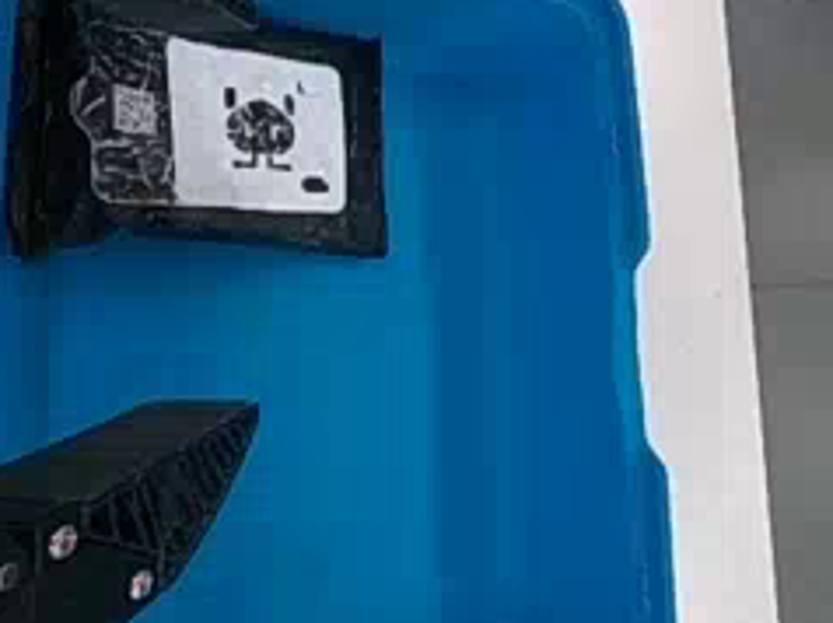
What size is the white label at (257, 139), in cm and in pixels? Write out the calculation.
Physical size ≈ 5.5 cm
Edges: (257, 54), (257, 208)
Apparent size = 208 - 54 = 154 px
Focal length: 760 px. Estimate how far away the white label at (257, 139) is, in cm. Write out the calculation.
Distance = focal length * physical size / apparent size = 760 * 5.5 / 154 = 27.1 cm
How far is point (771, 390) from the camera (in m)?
1.76
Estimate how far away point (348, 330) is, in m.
0.30
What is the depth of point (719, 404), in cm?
45.0
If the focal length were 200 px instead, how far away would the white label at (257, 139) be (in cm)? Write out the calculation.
Distance = focal length * physical size / apparent size = 200 * 5.5 / 154 = 7.1 cm
